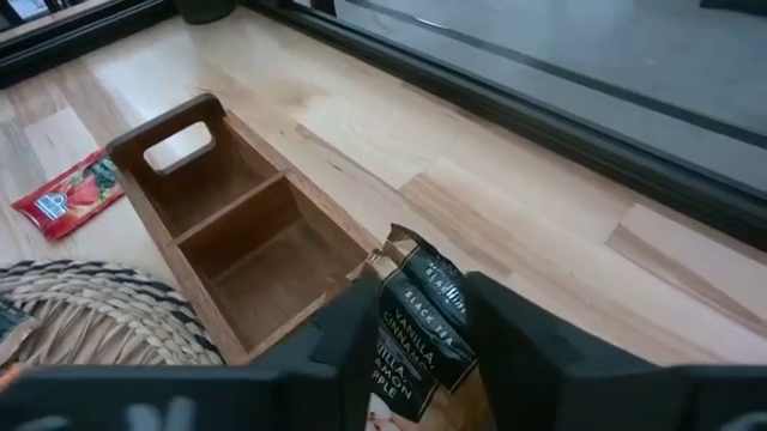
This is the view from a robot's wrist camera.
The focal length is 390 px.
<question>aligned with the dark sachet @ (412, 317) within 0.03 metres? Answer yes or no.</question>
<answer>Yes</answer>
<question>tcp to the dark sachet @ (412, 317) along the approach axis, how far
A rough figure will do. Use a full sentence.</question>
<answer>The dark sachet @ (412, 317) lies ahead of the gripper tips, along the gripper axis, by 0.01 metres.</answer>
